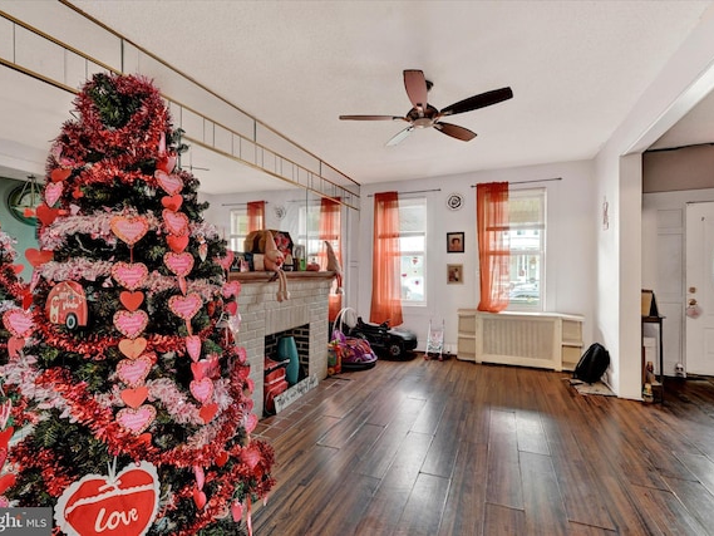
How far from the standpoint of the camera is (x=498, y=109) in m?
2.99

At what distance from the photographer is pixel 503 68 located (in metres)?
2.39

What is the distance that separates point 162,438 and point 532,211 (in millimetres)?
4911

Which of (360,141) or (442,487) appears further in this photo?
(360,141)

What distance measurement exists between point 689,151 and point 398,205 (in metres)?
3.57

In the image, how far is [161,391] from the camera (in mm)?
1078

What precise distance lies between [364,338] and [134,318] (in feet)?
13.1

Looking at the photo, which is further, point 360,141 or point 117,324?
point 360,141

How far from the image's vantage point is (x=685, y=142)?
3.66 m

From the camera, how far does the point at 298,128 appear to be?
3.47 meters

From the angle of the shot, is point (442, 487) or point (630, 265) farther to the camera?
point (630, 265)

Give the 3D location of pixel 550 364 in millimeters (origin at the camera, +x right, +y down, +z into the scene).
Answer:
(2486, 1242, 4285)

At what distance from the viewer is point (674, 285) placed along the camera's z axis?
395 centimetres

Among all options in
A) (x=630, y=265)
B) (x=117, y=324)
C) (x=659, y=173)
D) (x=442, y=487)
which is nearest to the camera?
(x=117, y=324)

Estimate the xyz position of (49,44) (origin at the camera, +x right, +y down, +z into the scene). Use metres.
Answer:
(-1.97, -1.43, 2.24)

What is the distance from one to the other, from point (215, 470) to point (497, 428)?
2285 millimetres

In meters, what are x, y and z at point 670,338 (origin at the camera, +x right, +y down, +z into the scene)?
(3.76, 0.84, 3.96)

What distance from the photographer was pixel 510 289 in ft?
15.4

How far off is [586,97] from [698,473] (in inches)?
111

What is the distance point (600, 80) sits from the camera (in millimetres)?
2526

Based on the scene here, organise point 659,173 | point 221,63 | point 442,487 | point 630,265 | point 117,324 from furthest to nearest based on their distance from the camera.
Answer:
point 659,173 > point 630,265 > point 221,63 > point 442,487 > point 117,324

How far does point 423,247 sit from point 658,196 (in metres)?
2.97

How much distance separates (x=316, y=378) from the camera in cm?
374
